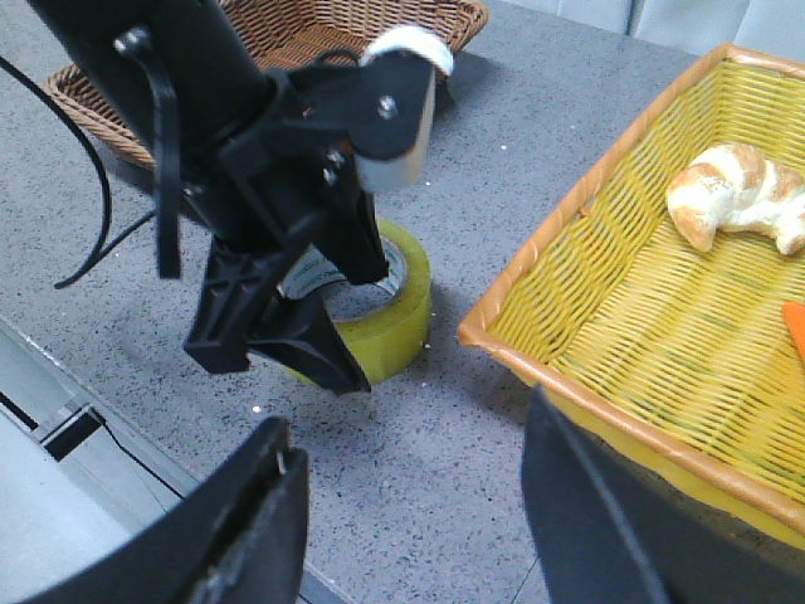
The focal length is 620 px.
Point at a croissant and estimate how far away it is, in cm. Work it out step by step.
Position in the image: (731, 189)
Endpoints: (735, 231), (739, 144)
Size in the image = sqrt((739 - 735)^2 + (231 - 144)^2) = 87 px
Physical size: about 6.0 cm
Depth = focal length * physical size / size in the image = 620 * 6.0 / 87 = 42.8 cm
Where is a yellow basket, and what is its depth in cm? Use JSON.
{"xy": [652, 339], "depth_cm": 38.6}
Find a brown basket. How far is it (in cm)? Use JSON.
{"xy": [283, 32], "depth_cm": 65.7}
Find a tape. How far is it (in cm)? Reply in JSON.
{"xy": [386, 336], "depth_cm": 35.4}
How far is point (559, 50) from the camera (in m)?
0.66
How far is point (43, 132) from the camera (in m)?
0.57
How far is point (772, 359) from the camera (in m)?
0.38
